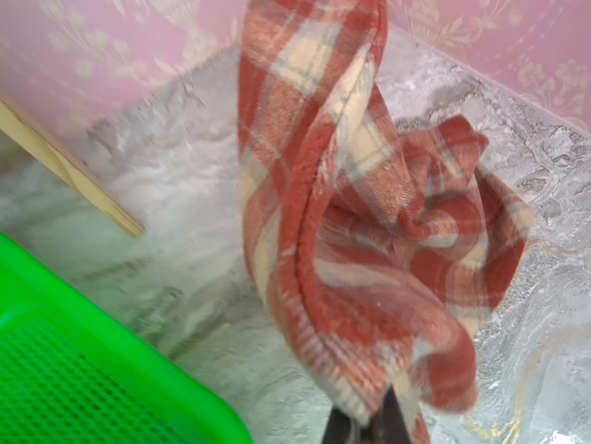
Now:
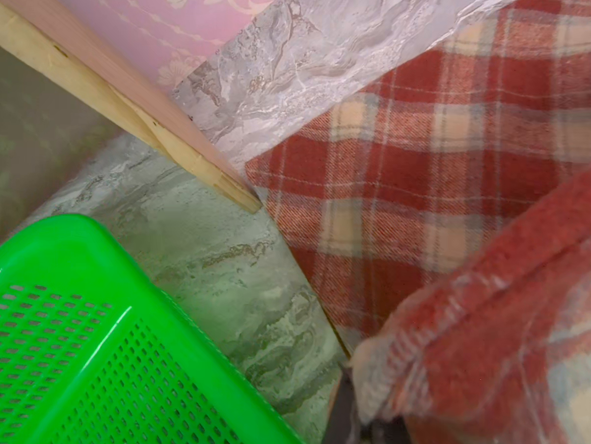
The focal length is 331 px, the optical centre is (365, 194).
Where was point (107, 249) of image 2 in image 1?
[14, 250]
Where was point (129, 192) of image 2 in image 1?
[14, 220]
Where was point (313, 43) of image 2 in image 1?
[200, 115]
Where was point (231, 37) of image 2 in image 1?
[130, 102]
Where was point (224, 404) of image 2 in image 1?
[107, 335]
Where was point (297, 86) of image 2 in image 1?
[184, 145]
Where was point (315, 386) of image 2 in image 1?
[174, 356]
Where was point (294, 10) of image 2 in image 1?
[188, 88]
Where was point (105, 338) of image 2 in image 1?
out of view
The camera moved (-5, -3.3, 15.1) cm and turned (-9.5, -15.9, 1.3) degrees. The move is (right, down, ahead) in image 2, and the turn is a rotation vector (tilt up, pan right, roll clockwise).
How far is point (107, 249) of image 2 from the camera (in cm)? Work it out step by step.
In image 1: (14, 250)
Lens distortion: small
With the camera's turn undone = (14, 250) rotated by (9.5, 15.9, -1.3) degrees = (171, 194)
Shift in x = 171 - 107 = 64 px
Pixels from centre = 171 - 365 = -194 px
Depth = (focal length * move right - pixels from centre * move ahead) / shift = (331 * (-5) - (-194) * 15.1) / 64 = (-1655 - (-2929.4)) / 64 = 1274.4 / 64 = 19.9 cm
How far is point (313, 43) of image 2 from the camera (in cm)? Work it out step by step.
In image 1: (200, 115)
Lens distortion: small, but non-square pixels can throw off triangulation
Depth ≈ 36.9 cm
